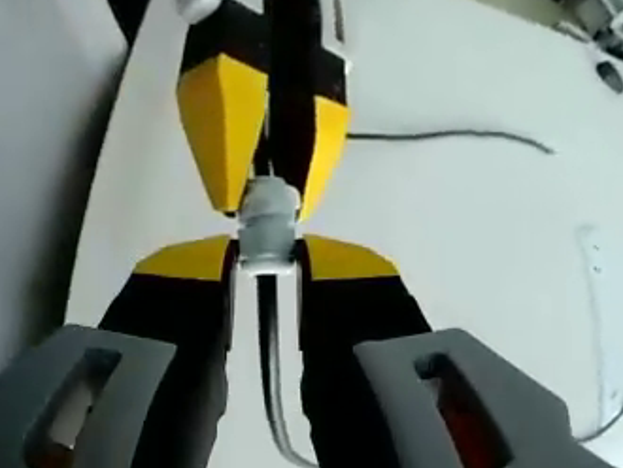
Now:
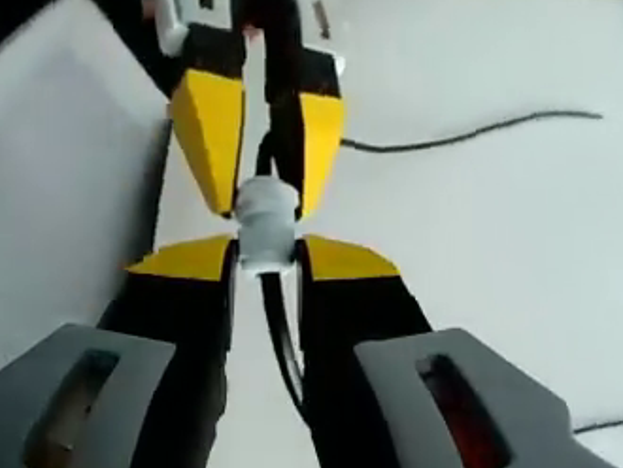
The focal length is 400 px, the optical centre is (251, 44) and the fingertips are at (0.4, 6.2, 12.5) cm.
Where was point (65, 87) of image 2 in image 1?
[26, 7]
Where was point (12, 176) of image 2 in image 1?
out of view
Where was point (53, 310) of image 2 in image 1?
out of view
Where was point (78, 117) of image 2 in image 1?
[34, 43]
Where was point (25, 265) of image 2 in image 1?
out of view
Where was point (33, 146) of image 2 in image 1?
out of view
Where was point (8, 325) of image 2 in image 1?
out of view
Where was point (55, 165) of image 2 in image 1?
[0, 90]
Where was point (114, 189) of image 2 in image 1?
[57, 127]
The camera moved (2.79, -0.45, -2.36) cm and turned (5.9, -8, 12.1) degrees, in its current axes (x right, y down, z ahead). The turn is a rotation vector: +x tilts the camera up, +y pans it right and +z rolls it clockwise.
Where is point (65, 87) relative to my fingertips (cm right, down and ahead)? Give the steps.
Match in image 1: (26, 7)
Lens distortion: too large to triangulate
Depth by eye ~ 32.2 cm
Right of the camera ~ -16.3 cm
Down from the camera ~ 3.8 cm
From the fingertips = (right, down, depth) - fingertips = (-16.3, 3.8, 32.2) - (0.4, 6.2, 12.5) = (-16.7, -2.4, 19.7) cm
If I closed now, would that point be between the fingertips? no
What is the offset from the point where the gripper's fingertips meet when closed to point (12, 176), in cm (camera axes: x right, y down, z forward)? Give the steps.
Match in image 1: out of view, so can't triangulate
Depth by eye ~ 24.9 cm
Right of the camera ~ -17.9 cm
Down from the camera ~ 9.9 cm
From the fingertips = (right, down, depth) - fingertips = (-17.9, 9.9, 24.9) - (0.4, 6.2, 12.5) = (-18.3, 3.7, 12.4) cm
If I closed now, would that point be between the fingertips? no
